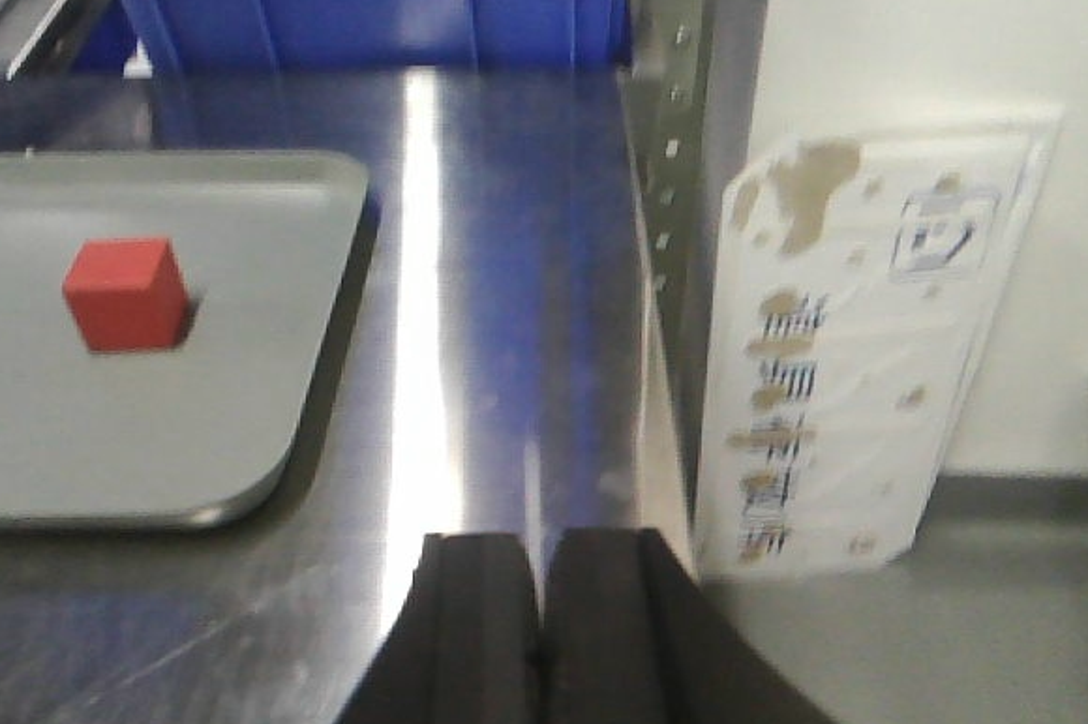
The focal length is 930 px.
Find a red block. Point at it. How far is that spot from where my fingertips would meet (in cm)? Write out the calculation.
Where the fingertips would meet: at (542, 573), depth: about 12.0 cm
Red block: at (124, 291), depth: about 36.9 cm
Ahead = object depth - fingertip depth = 36.9 - 12.0 = 24.9 cm
Right of the fingertips: about -16.5 cm
Down from the fingertips: about -5.0 cm
Straight-line distance = sqrt(ahead^2 + right^2 + down^2) = sqrt(24.9^2 + (-16.5)^2 + (-5.0)^2) = 30.3 cm
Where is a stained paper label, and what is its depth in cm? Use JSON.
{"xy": [850, 355], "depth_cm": 95.6}
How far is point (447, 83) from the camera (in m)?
0.59
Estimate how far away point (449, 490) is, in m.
0.34
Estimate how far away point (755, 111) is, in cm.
83.3
